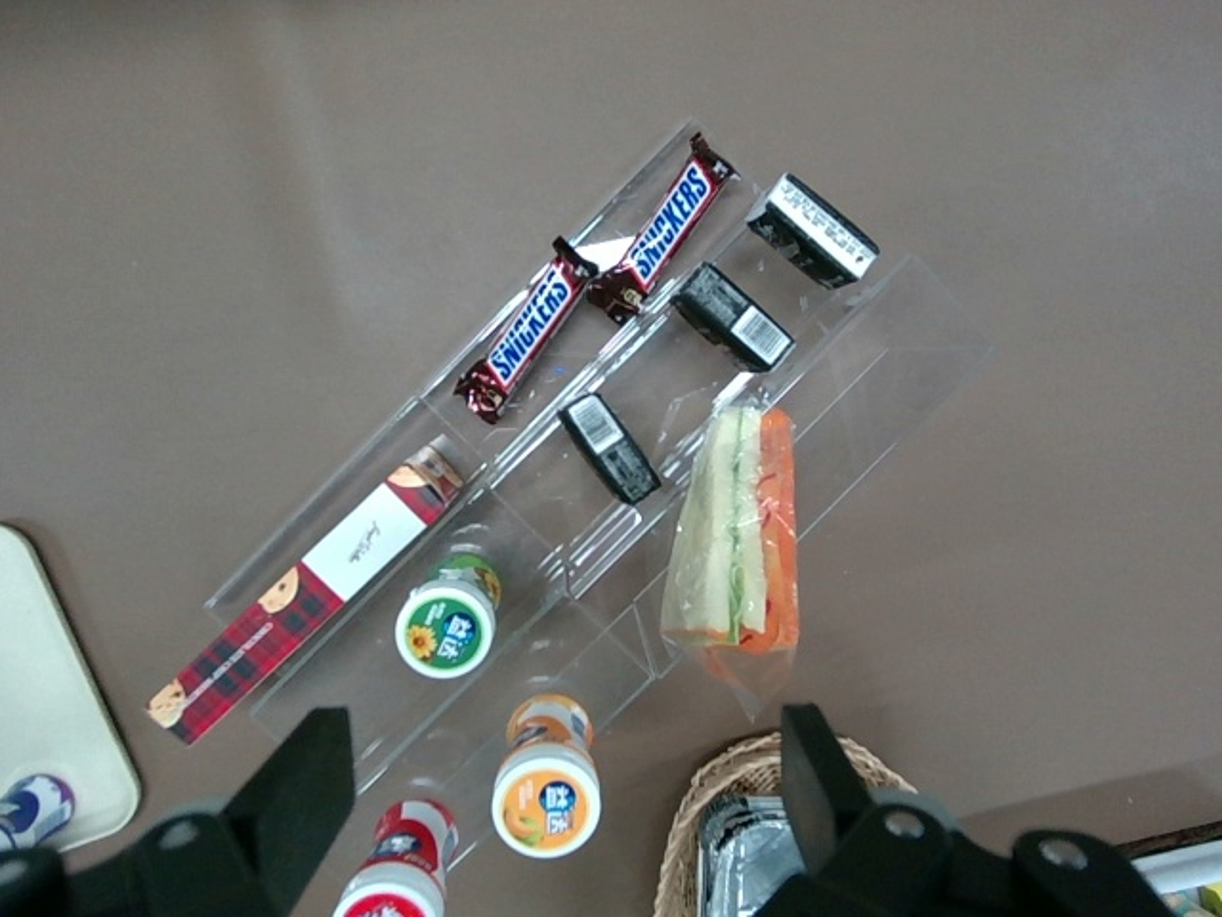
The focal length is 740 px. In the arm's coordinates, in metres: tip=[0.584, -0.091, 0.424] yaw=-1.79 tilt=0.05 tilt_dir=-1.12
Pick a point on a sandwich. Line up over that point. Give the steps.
Sandwich: pixel (739, 537)
Going straight down, the gripper lands at: (590, 474)
Error right in the picture ≈ 0.077 m
Error up in the picture ≈ -0.010 m
Picture right, in the arm's axes = (cos(yaw), sin(yaw)) = (cos(-1.79), sin(-1.79)) = (-0.217, -0.976)
Picture up, in the arm's axes = (-sin(yaw), cos(yaw)) = (0.976, -0.217)
Move = error right × picture right + error up × picture up = 0.077 × (-0.217, -0.976) + (-0.010) × (0.976, -0.217) = (-0.026, -0.073) m
Goal = tip + move = (0.584, -0.091) + (-0.026, -0.073) = (0.558, -0.164) m
Length of the move = √((-0.026)² + (-0.073)²) = 0.077 m
Lined up before moving (within 0.02 m)? 0.077 ≥ 0.02, so no
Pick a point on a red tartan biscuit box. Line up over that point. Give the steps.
Red tartan biscuit box: pixel (316, 595)
Going straight down, the gripper lands at: (590, 474)
Error right in the picture ≈ -0.177 m
Error up in the picture ≈ -0.061 m
Picture right, in the arm's axes = (cos(yaw), sin(yaw)) = (cos(-1.79), sin(-1.79)) = (-0.217, -0.976)
Picture up, in the arm's axes = (-sin(yaw), cos(yaw)) = (0.976, -0.217)
Move = error right × picture right + error up × picture up = -0.177 × (-0.217, -0.976) + (-0.061) × (0.976, -0.217) = (-0.021, 0.186) m
Goal = tip + move = (0.584, -0.091) + (-0.021, 0.186) = (0.563, 0.095) m
Length of the move = √((-0.021)² + 0.186²) = 0.187 m
Lined up before moving (within 0.02 m)? 0.187 ≥ 0.02, so no
